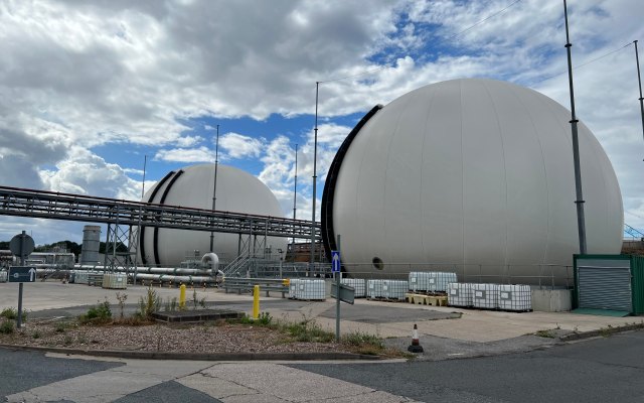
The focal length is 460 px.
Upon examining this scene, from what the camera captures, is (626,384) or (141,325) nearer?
(626,384)

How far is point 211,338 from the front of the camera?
973 cm

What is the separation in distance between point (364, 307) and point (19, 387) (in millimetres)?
13737

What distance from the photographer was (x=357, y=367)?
7758 millimetres

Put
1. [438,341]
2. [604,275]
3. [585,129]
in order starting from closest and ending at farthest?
1. [438,341]
2. [604,275]
3. [585,129]

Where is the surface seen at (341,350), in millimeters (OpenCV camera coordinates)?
(372, 2812, 8766)

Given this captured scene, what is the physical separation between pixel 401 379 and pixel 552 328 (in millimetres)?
7882

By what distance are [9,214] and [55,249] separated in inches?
1690

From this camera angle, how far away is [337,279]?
364 inches

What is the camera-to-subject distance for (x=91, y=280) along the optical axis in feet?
124

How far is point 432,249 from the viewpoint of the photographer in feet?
74.4

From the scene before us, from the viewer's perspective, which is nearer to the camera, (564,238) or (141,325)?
(141,325)

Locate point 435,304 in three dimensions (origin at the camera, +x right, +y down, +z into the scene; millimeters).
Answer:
(4954, 4514, 20250)

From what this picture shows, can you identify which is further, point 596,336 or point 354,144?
point 354,144

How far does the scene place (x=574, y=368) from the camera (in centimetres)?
793

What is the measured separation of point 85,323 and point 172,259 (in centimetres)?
3364

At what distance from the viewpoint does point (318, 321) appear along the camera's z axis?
1360 cm

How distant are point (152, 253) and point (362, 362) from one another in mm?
41142

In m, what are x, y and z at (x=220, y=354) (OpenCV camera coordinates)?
(-1.78, 2.68, 8.14)

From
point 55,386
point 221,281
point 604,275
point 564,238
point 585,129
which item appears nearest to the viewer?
point 55,386

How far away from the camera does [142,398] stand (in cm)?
557

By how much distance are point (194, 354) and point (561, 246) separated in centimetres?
1943

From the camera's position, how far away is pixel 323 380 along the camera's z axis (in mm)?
6695
